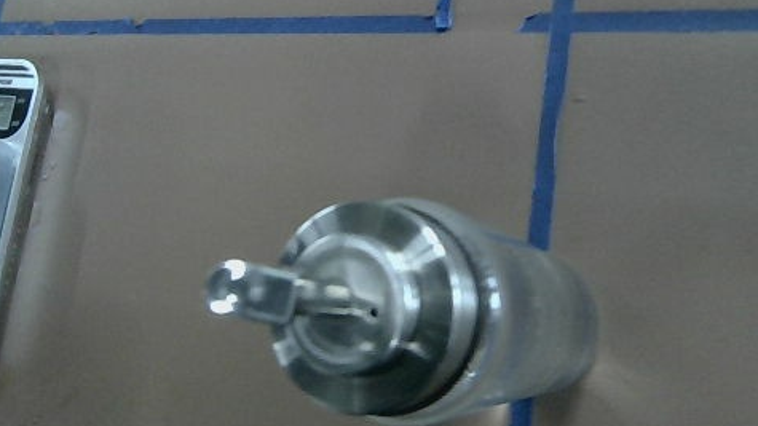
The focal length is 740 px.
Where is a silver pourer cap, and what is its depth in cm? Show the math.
Location: (369, 310)
Endpoints: (291, 239), (453, 378)
Size in the image = √((453 - 291)² + (378 - 239)²) = 213 px
Physical size ≈ 5.3 cm
Distance from the camera = focal length · physical size / size in the image = 740 · 5.3 / 213 = 18.4 cm
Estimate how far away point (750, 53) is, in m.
0.309
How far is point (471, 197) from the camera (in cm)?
34.4
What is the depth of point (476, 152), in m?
0.348
